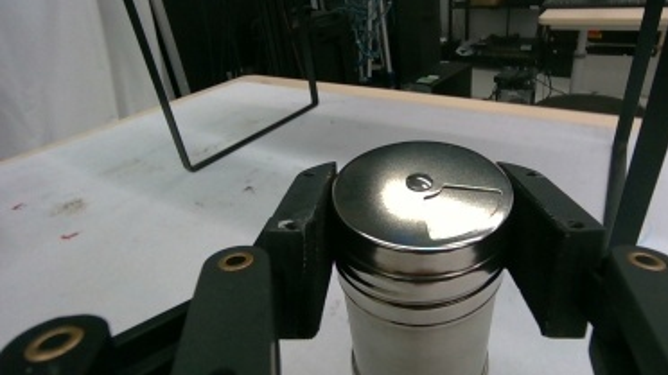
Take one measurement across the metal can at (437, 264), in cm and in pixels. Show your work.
Physical size ≈ 3.6 cm
Edges: (336, 264), (503, 264)
Size in pixels = 503 - 336 = 167 px
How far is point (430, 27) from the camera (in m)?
2.46
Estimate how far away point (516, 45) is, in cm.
287.1
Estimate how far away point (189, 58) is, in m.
1.88
